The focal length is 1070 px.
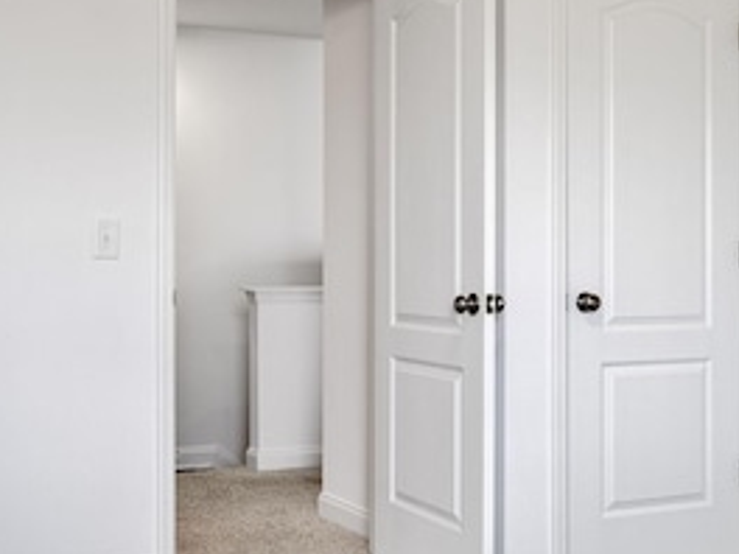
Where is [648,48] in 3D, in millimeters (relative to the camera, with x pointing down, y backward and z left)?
(-750, -3544, -913)

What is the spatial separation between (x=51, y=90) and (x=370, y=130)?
50.2 inches

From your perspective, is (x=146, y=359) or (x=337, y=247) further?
(x=337, y=247)

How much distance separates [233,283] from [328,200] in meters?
1.80

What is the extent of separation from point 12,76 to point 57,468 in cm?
123

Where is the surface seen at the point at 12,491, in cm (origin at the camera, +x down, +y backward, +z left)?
(66, -330, 111)

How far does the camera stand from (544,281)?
3.40m

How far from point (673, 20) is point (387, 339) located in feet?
4.69

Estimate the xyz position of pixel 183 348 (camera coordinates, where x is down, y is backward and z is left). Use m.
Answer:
(0.39, -5.91, 1.03)

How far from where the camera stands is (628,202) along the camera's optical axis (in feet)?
11.5

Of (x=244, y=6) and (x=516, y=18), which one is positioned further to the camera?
(x=244, y=6)

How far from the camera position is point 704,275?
3654mm

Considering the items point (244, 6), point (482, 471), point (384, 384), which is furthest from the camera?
point (244, 6)

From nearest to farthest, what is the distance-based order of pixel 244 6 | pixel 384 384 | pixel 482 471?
pixel 482 471, pixel 384 384, pixel 244 6

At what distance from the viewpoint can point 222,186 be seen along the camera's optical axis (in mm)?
6056

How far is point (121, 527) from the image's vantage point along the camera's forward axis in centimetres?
343

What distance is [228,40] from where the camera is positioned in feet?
19.9

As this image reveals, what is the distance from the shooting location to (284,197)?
6.18 m

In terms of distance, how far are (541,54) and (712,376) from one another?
4.07 feet

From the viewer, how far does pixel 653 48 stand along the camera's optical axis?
3.55 meters

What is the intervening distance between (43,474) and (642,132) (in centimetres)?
221

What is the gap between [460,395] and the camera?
3.30 m

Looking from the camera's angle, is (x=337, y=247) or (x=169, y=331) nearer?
(x=169, y=331)
